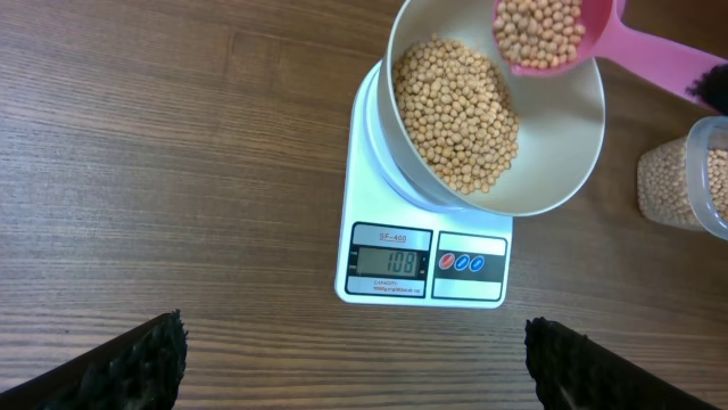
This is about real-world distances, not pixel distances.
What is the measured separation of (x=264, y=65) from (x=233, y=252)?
149 mm

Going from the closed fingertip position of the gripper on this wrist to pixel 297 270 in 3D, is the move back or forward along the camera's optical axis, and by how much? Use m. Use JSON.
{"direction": "forward", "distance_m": 0.188}

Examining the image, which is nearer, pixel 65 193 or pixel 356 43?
pixel 65 193

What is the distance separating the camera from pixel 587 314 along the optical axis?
0.36 metres

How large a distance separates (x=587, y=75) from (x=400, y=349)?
9.95 inches

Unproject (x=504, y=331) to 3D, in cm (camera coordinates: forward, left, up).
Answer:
(33.3, -12.5, -11.4)

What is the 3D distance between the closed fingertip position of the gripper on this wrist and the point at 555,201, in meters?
0.19

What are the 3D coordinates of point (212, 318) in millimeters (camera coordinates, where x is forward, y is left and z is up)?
(262, 110, -80)

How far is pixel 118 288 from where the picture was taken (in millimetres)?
246

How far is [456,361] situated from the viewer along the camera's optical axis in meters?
0.32

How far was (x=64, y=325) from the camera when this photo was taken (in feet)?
0.77

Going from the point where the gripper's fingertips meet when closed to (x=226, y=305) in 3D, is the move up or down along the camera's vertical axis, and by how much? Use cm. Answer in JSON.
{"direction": "down", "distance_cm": 3.9}

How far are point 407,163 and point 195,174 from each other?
0.16 m

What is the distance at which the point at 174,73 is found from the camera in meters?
0.27

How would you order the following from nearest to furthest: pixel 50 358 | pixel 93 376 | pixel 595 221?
pixel 93 376, pixel 50 358, pixel 595 221

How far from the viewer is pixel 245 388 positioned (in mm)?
263

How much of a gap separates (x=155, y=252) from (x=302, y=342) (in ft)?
0.41

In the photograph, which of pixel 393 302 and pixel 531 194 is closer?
pixel 531 194

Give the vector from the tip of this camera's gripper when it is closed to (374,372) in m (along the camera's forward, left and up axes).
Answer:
(0.198, -0.008, -0.099)

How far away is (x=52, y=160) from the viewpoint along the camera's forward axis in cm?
24.3

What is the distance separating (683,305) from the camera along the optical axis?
40.7cm

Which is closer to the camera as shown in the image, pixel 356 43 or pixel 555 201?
pixel 555 201

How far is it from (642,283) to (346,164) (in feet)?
1.13

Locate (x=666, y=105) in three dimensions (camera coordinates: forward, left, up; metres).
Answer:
(0.436, -0.358, 0.120)

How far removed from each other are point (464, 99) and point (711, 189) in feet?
0.92

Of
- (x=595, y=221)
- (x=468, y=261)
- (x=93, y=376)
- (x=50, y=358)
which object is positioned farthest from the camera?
(x=595, y=221)

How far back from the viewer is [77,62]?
10.02 inches
